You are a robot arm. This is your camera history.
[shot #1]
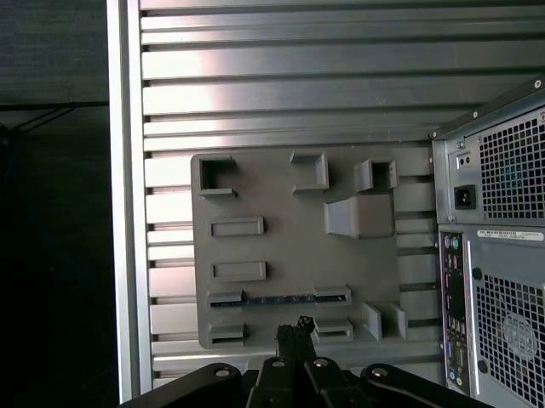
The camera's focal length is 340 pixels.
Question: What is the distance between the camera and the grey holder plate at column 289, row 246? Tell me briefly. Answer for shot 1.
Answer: Close to 36.0 cm.

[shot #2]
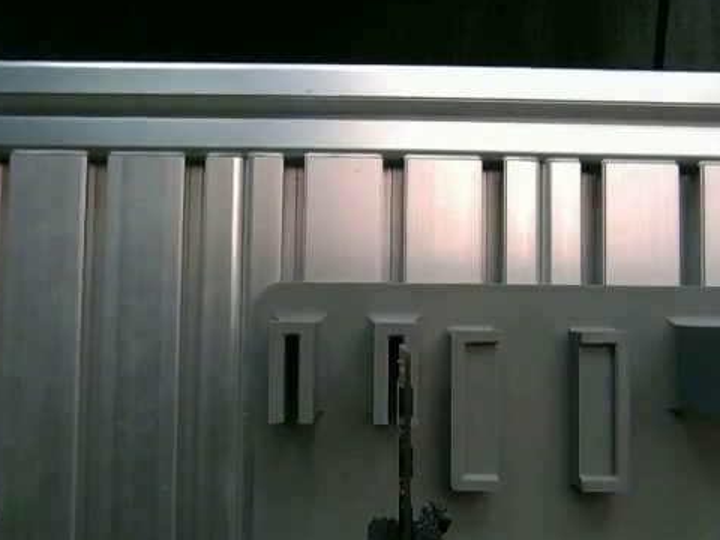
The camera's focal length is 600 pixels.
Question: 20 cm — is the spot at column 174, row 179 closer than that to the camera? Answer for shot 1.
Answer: no

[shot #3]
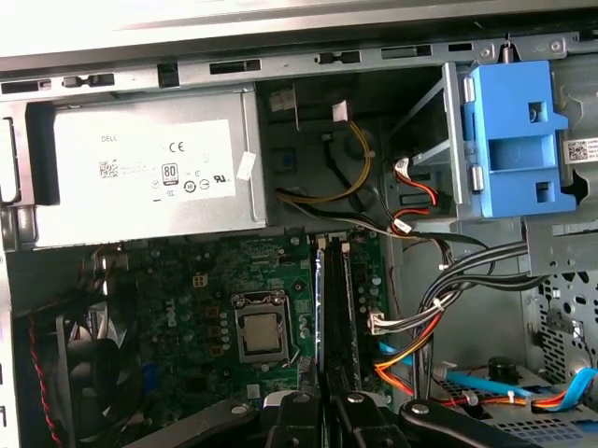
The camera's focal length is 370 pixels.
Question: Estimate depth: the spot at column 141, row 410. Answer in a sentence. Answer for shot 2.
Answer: It's roughly 22.9 cm from the lens.

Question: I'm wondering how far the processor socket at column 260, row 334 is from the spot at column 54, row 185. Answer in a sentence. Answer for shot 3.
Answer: The distance is about 21.0 cm.

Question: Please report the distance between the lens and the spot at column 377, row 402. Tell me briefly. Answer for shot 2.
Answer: 21.8 cm from the camera.

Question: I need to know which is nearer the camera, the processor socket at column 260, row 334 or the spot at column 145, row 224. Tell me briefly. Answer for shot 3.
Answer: Looks like the spot at column 145, row 224.

